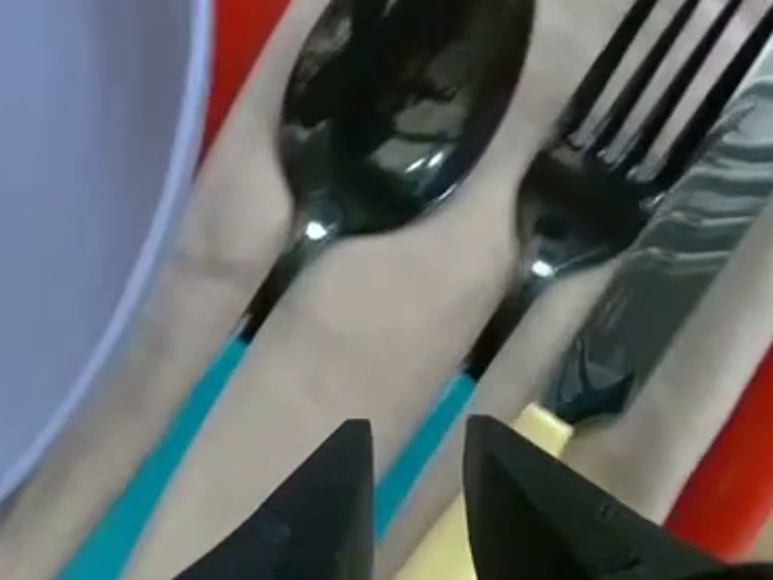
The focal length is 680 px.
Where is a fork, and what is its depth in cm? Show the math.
Pixel: (595, 179)
Opposite edges: (520, 190), (616, 254)
Apparent size = √((616 - 520)² + (254 - 190)²) = 115 px
Real size ≈ 2.3 cm
Distance = focal length · real size / apparent size = 680 · 2.3 / 115 = 13.6 cm
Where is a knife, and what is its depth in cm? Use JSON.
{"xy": [711, 204], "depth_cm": 12.7}
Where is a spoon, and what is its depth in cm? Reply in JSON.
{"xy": [409, 63], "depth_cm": 13.1}
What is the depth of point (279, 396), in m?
0.145
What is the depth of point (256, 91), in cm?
14.5
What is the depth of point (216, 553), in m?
0.064
